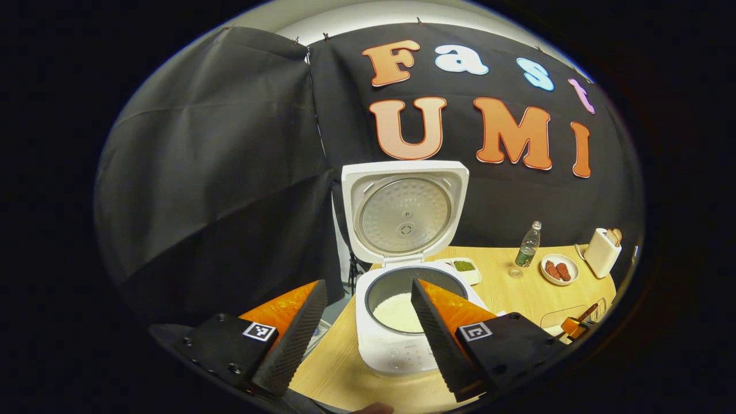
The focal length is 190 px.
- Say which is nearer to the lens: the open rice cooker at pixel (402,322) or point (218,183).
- the open rice cooker at pixel (402,322)
